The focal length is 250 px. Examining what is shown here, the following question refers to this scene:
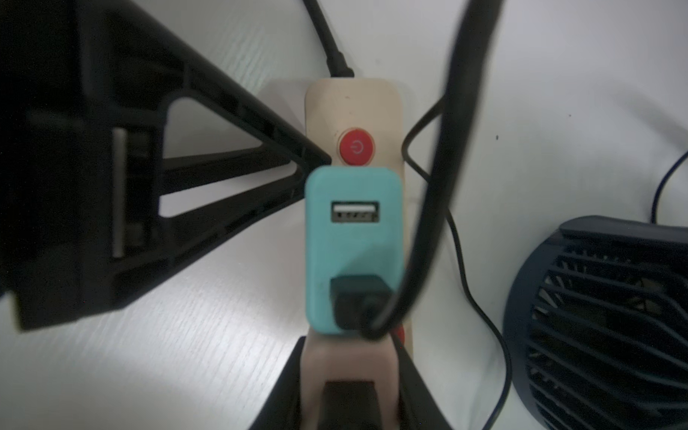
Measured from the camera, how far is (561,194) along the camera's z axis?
0.492 ft

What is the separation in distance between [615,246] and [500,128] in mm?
75

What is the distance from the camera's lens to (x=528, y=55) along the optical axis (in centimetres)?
14.6

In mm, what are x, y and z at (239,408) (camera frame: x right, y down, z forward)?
(-51, 88, 126)

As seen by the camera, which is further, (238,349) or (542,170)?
(542,170)

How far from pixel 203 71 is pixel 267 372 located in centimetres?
12.5

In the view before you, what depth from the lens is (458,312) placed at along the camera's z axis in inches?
5.60

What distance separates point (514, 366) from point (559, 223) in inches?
3.22

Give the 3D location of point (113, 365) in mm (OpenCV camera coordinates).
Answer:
(-105, 64, 117)

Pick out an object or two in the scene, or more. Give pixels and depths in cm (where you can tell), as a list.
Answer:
- ribbed navy fan (613, 322): 10.8 cm
- matte teal adapter (351, 244)
- round red switch (356, 147): 11.6 cm
- power strip (351, 103): 11.7 cm

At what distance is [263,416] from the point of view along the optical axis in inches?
2.54

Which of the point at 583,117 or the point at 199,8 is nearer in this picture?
the point at 199,8

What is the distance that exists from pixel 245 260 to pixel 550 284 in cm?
15.5

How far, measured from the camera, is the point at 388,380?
0.221 feet

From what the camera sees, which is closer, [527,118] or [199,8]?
[199,8]

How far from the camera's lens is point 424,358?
13.9cm

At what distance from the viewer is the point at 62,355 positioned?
0.375 feet

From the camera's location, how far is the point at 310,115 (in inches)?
4.56
